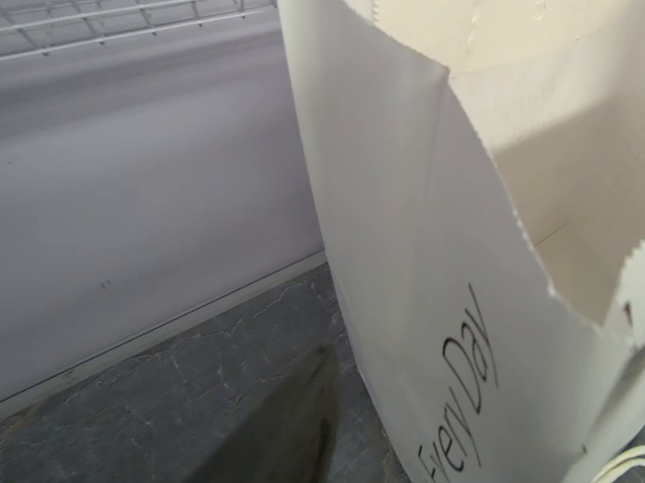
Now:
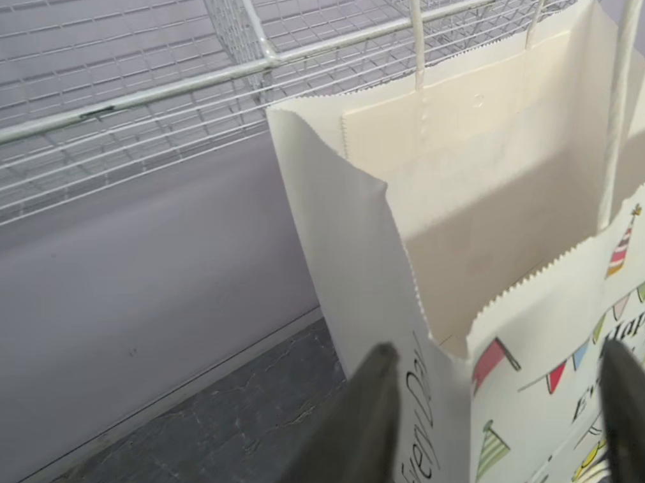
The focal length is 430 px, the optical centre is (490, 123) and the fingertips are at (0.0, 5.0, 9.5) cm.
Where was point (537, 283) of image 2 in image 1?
out of view
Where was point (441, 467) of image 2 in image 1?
[480, 459]
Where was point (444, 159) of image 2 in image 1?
[487, 83]
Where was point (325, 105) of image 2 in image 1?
out of view
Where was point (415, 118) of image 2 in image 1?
[463, 18]
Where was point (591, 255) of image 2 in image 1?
out of view
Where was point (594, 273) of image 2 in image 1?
out of view
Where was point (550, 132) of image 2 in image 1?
[604, 72]
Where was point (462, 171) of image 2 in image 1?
[505, 103]
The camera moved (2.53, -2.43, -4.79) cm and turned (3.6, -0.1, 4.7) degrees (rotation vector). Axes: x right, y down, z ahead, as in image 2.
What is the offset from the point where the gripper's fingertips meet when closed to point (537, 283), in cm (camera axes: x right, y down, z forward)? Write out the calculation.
Same point in image 1: out of view, so can't triangulate
Depth by eye ≈ 12.3 cm
Right of the camera ≈ 1.4 cm
Down from the camera ≈ 4.3 cm
From the fingertips = (right, down, depth) - fingertips = (1.4, 4.3, 12.3) - (0.0, 5.0, 9.5) = (1.4, -0.7, 2.8) cm
Between the fingers? no
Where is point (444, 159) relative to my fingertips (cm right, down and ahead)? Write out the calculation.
Same point in image 1: (487, 83)
Lens distortion: small, but non-square pixels can throw off triangulation
Depth by eye ≈ 24.0 cm
Right of the camera = (x - centre x) * depth / focal length = (444 - 490) * 24.0 / 430 = -2.6 cm
Down from the camera = (y - centre y) * depth / focal length = (159 - 123) * 24.0 / 430 = 2.0 cm
From the fingertips = (right, down, depth) - fingertips = (-2.6, 2.0, 24.0) - (0.0, 5.0, 9.5) = (-2.6, -3.0, 14.5) cm
Between the fingers? no
